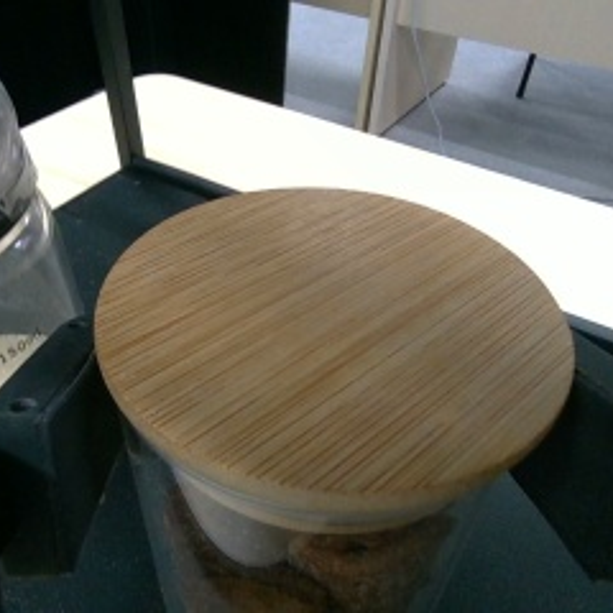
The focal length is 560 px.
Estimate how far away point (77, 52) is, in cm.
101.1
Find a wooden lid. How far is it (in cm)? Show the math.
Position in the image: (335, 353)
Endpoints: (100, 358), (573, 358)
Span in pixels = 573 - 100 = 473 px
Physical span: about 5.7 cm
Distance from the camera = focal length * physical span / span in pixels = 560 * 5.7 / 473 = 6.7 cm
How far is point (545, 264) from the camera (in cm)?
25.2
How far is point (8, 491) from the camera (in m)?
0.065
